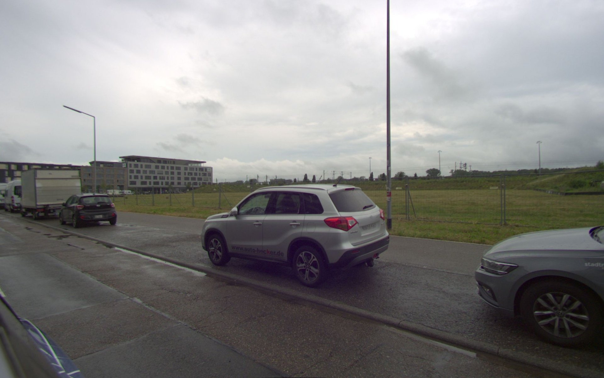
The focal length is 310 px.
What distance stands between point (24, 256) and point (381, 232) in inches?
331

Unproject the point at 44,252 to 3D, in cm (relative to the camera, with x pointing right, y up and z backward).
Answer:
(-662, -163, -820)

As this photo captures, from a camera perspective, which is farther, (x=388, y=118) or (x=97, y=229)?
(x=97, y=229)

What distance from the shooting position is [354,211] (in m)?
4.94

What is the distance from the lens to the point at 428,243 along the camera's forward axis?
782cm

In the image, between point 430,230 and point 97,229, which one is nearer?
point 430,230

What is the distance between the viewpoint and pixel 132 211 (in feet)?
71.3

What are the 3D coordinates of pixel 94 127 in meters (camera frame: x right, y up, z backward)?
(-18.76, 5.42, -28.99)

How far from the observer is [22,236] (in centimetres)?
1134

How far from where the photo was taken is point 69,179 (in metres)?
18.9

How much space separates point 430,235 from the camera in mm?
8779

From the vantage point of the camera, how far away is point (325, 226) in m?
4.79

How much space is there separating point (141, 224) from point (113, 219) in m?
2.12

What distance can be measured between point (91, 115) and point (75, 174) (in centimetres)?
1251

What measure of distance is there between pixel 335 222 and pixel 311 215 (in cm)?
42

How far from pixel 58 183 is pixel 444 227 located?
20586 mm

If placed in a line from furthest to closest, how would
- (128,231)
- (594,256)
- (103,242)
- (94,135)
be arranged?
(94,135)
(128,231)
(103,242)
(594,256)

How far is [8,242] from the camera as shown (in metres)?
9.98

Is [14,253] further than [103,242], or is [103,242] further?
[103,242]

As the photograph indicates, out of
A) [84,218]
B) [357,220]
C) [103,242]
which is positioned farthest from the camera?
[84,218]

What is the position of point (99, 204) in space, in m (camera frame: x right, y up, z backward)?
(-9.07, -0.74, -14.41)

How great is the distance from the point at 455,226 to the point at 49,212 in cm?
2113

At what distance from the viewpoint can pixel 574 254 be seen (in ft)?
9.85
